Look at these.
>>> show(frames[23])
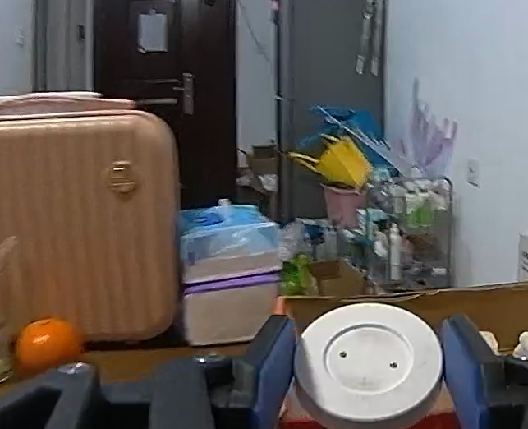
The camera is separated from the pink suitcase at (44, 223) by 0.57 m.
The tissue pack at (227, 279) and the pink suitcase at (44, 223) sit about 0.19 m from each other.
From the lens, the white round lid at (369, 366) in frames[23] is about 0.15 m away.
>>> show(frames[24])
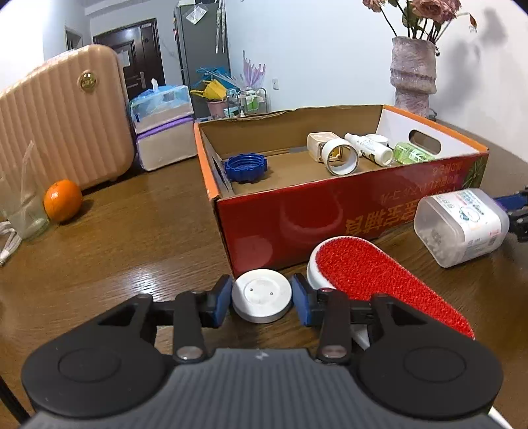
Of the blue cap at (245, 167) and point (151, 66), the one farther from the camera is point (151, 66).
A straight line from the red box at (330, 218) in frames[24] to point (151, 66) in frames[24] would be 4.57 m long.
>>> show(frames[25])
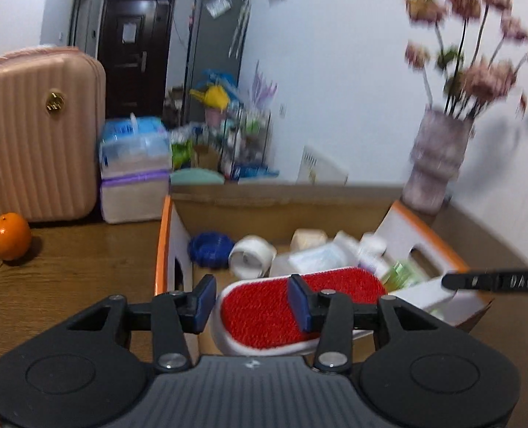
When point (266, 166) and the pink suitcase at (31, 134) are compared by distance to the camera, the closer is the pink suitcase at (31, 134).
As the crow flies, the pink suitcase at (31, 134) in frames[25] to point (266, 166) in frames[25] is 1.82 m.
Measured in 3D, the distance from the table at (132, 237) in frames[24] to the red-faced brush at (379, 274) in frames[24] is 0.23 m.
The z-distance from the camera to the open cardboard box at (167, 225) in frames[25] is 0.25 m.
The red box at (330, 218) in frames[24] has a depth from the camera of 0.16 m.
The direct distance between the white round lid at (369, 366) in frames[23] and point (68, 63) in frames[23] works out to 4.37 m.
